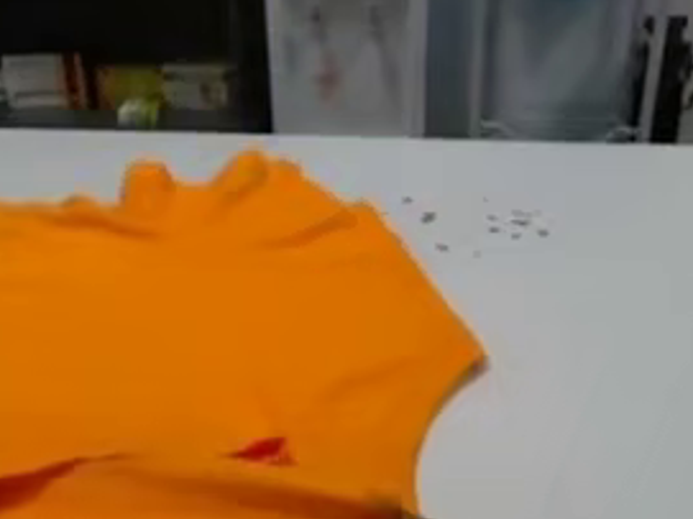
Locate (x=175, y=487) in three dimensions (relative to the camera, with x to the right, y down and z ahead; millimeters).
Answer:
(-54, 72, 261)

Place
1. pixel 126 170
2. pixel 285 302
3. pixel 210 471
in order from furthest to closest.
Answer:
1. pixel 126 170
2. pixel 285 302
3. pixel 210 471

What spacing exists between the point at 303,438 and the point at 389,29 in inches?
54.06

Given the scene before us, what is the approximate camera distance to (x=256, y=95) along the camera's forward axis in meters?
1.899

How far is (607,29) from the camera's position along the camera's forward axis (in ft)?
6.218

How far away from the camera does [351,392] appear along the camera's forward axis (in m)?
0.340

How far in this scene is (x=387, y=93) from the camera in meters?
1.651

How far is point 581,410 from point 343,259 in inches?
6.50

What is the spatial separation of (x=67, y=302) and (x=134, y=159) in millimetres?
223

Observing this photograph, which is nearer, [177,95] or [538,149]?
[538,149]

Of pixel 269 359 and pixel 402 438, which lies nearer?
pixel 402 438

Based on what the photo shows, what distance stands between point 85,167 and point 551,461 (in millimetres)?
421

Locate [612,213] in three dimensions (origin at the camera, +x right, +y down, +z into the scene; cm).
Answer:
(16.3, -2.8, 51.4)

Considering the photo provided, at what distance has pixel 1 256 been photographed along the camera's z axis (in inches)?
18.43

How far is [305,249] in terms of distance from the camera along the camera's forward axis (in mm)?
465

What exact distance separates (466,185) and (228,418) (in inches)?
11.28

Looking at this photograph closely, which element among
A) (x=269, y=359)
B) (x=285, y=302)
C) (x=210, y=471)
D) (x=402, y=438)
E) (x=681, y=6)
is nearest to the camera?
(x=210, y=471)

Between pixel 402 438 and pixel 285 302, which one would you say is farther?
pixel 285 302

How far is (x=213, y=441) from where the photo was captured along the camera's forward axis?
31.3cm

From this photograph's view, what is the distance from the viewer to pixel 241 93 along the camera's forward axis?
183.8cm

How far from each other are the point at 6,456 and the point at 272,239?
0.206 metres

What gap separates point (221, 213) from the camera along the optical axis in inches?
20.14

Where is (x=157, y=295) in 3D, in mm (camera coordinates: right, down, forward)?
(-95, 19, 423)
